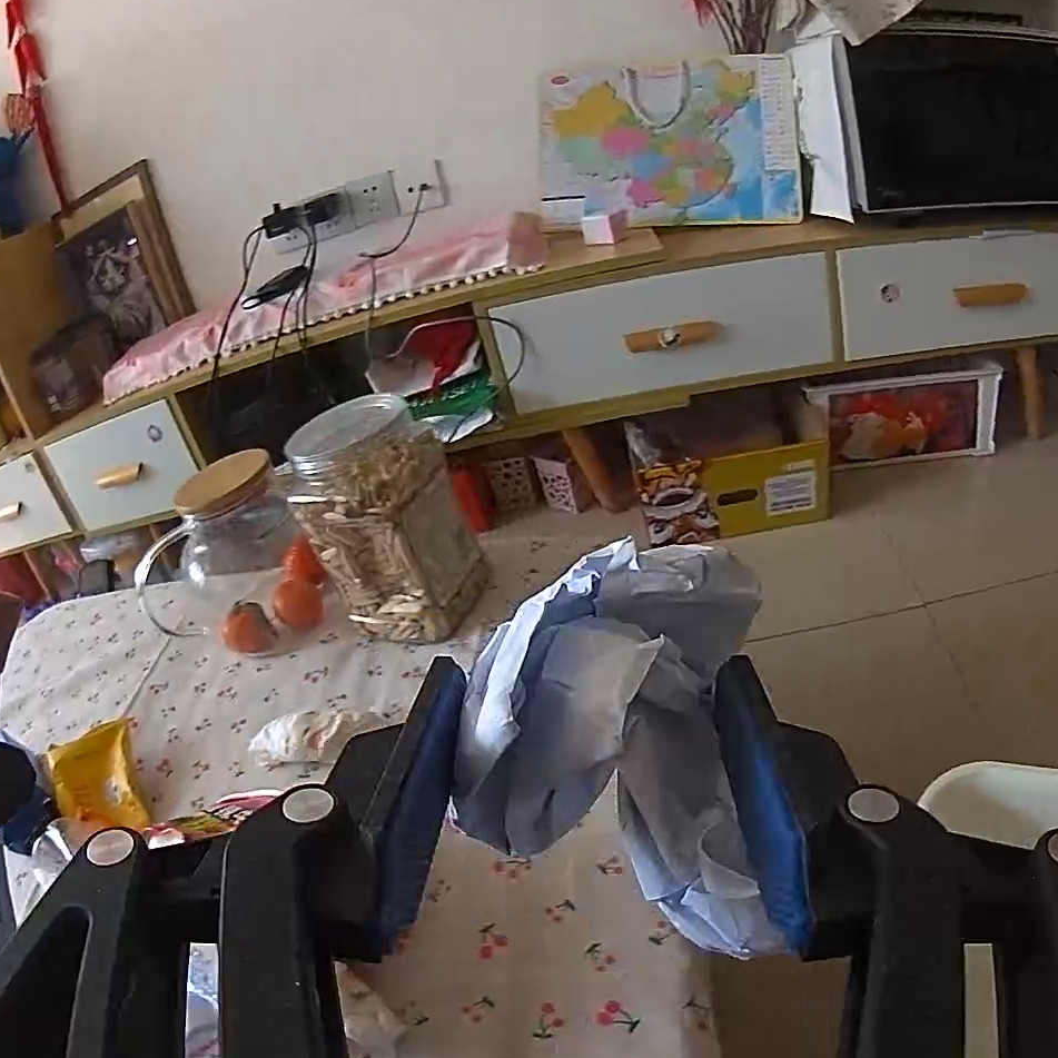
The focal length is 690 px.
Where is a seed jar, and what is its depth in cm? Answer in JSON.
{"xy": [388, 537], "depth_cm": 40.4}
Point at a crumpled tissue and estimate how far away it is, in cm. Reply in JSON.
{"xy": [302, 738], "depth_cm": 35.3}
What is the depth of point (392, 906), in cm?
6.8
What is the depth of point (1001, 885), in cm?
6.3
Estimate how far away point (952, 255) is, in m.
0.825
